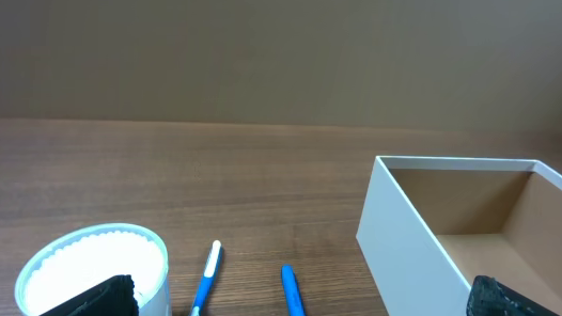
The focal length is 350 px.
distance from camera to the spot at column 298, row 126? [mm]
633
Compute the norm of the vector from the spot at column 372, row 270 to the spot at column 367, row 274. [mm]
7
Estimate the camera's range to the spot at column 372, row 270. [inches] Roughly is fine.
13
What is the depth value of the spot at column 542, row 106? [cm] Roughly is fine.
69
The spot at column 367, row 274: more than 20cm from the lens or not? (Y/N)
Y
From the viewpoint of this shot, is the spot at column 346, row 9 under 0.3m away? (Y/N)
N
